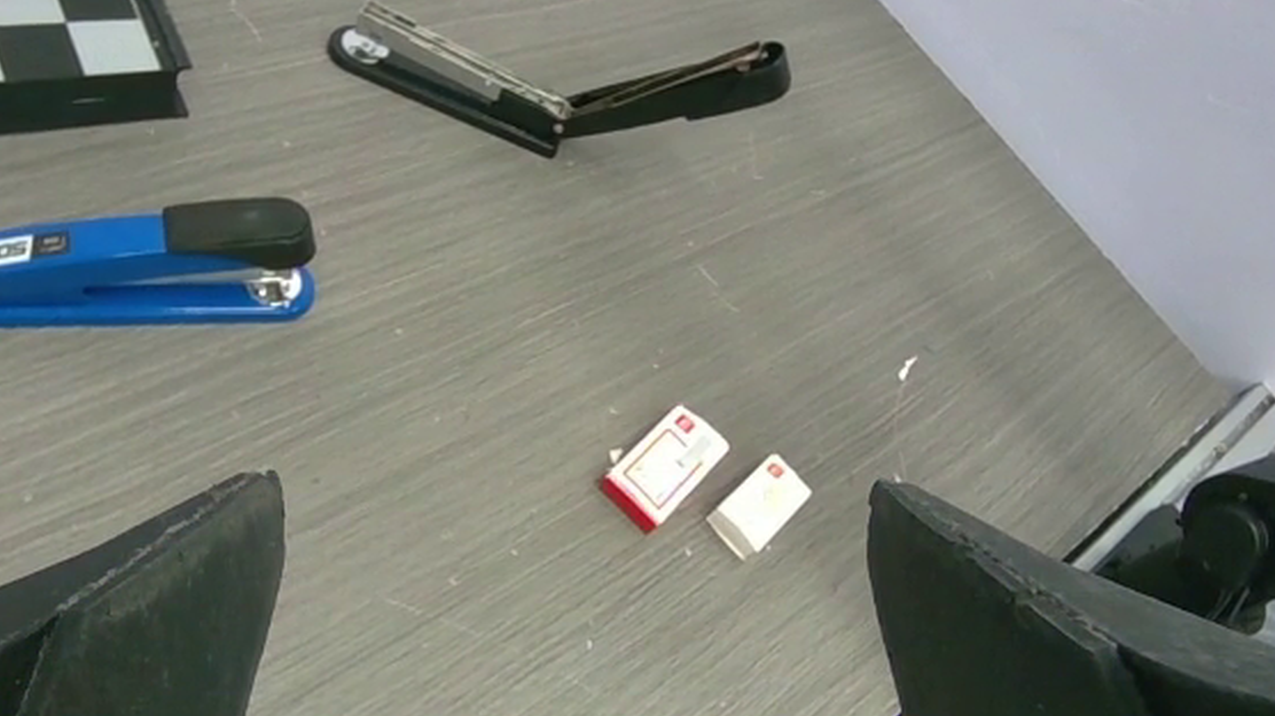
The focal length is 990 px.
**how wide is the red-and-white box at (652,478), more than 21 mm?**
Yes.

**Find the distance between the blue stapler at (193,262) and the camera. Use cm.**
~44 cm.

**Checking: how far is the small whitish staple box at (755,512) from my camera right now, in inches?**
~21 in.

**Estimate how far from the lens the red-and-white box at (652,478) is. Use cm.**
~51 cm.

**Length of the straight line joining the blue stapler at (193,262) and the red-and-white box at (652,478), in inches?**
~10 in.

